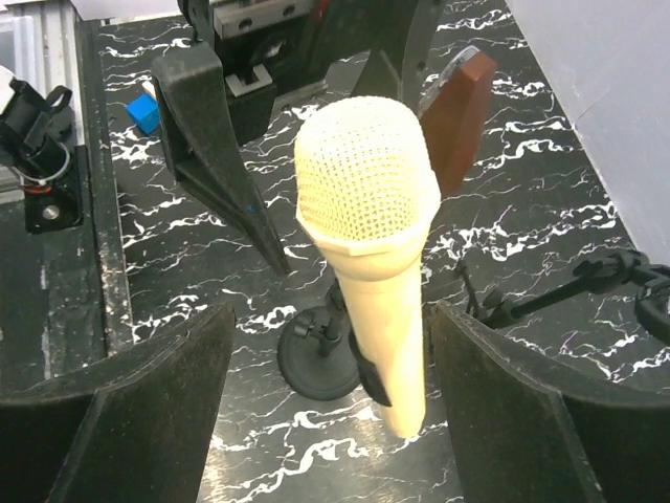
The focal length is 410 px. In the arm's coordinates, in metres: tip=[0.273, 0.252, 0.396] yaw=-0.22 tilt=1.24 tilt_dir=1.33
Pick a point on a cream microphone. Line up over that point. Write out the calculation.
Cream microphone: at (369, 191)
Spot straight below the gripper: (311, 384)
Error right in the picture ~ 0.008 m
Error up in the picture ~ 0.025 m
Picture right, in the arm's axes = (cos(yaw), sin(yaw)) = (cos(-0.22), sin(-0.22)) = (0.976, -0.218)
Picture up, in the arm's axes = (-sin(yaw), cos(yaw)) = (0.218, 0.976)
Move = error right * picture right + error up * picture up = 0.008 * (0.976, -0.218) + 0.025 * (0.218, 0.976) = (0.013, 0.023) m
Target = tip + move = (0.273, 0.252) + (0.013, 0.023) = (0.286, 0.275) m
Distance to move = sqrt(0.013**2 + 0.023**2) = 0.026 m
Lined up to begin with (within 0.02 m)? 0.026 >= 0.02, so no
